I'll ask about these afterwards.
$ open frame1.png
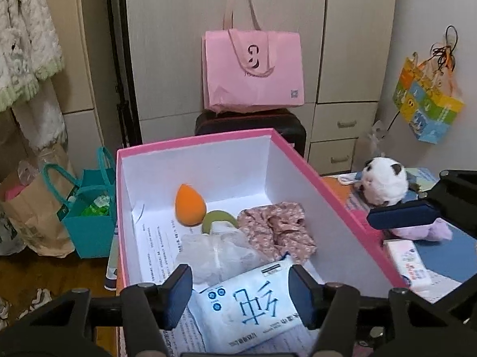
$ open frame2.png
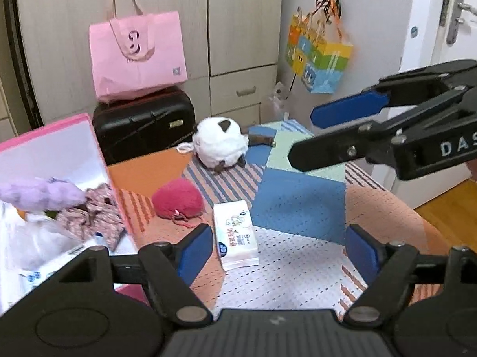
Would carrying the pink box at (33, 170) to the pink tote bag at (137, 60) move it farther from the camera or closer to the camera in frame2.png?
farther
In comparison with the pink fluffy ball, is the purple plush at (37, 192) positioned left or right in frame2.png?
left
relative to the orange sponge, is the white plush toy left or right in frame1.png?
right
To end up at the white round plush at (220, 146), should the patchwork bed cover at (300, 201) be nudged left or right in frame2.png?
left
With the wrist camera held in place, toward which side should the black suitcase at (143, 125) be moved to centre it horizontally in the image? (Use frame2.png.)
right
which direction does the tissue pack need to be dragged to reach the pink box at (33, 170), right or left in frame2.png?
left
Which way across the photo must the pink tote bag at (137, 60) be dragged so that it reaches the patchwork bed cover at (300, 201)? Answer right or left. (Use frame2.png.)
right
